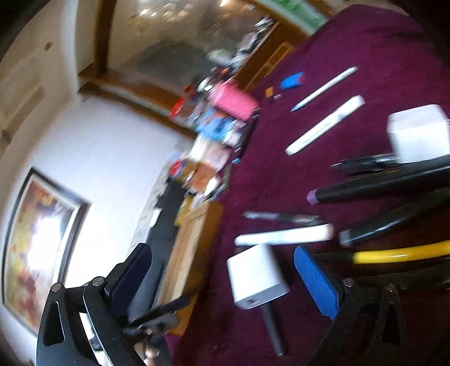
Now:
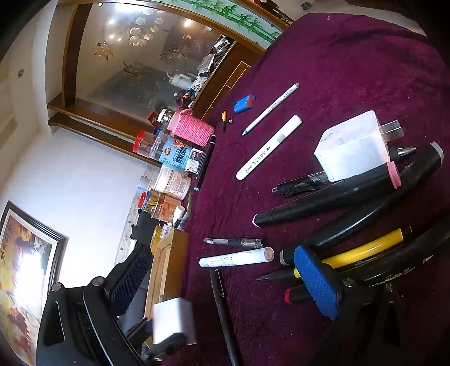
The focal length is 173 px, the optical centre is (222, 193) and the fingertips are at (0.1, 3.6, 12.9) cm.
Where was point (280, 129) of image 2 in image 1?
[338, 108]
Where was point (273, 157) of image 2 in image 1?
[331, 134]
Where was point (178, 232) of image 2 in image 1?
[213, 204]
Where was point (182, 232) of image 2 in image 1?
[217, 204]
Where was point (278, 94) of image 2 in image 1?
[332, 75]
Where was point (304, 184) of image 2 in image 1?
[369, 164]
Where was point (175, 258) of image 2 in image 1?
[207, 231]
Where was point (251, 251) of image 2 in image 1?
[303, 229]
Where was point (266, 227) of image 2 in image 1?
[323, 204]
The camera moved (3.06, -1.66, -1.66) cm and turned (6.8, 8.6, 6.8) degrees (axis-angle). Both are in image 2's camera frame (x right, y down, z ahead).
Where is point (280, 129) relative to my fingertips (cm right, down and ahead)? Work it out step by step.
Same point in image 1: (338, 108)
Lens distortion: too large to triangulate
Depth ~ 21.6 cm
Right of the camera ~ 8.0 cm
Down from the camera ~ -8.8 cm
From the fingertips = (right, down, depth) - fingertips = (8.0, -8.8, 21.6) - (0.1, 3.6, 12.9) = (7.9, -12.4, 8.7) cm
Would the fingertips close on that exact spot? no
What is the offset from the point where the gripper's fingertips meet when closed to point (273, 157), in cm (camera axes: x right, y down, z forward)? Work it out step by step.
Same point in image 1: (331, 134)
Lens distortion: too large to triangulate
Depth ~ 21.0 cm
Right of the camera ~ 6.5 cm
Down from the camera ~ -4.6 cm
From the fingertips = (right, down, depth) - fingertips = (6.5, -4.6, 21.0) - (0.1, 3.6, 12.9) = (6.4, -8.2, 8.1) cm
Would the fingertips close on that exact spot? no
